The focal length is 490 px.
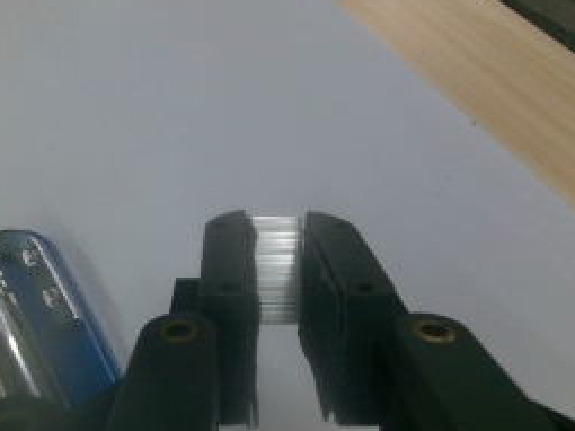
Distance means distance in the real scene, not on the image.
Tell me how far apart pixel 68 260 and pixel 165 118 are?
76 mm

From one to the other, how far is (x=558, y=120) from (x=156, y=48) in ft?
0.663

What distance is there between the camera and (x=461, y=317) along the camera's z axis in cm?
18.1

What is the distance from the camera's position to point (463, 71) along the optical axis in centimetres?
27.2

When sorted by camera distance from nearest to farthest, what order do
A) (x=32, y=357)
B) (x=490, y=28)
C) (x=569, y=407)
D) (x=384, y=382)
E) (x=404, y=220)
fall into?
(x=384, y=382), (x=32, y=357), (x=569, y=407), (x=404, y=220), (x=490, y=28)

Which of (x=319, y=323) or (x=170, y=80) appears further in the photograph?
(x=170, y=80)

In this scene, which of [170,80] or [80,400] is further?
[170,80]

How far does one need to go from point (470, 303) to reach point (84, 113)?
17.6cm

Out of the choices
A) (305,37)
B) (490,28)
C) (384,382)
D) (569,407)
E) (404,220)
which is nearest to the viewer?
(384,382)

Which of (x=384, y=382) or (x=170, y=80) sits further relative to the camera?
(x=170, y=80)

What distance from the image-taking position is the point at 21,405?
0.186ft

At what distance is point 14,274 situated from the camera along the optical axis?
153 millimetres

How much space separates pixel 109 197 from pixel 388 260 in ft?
0.368

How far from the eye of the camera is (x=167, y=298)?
0.571 feet

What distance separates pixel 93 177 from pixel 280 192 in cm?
7.8

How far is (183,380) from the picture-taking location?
5.9cm

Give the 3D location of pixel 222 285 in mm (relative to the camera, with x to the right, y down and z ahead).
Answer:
(-11, 11, 78)

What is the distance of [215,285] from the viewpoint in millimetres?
78

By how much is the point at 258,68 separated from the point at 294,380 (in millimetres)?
142

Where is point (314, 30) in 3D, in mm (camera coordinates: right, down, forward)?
(13, -91, 246)

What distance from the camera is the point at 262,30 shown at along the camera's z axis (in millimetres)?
244

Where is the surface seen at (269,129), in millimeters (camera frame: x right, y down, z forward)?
(-8, -37, 214)

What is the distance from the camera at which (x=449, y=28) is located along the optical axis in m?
0.287
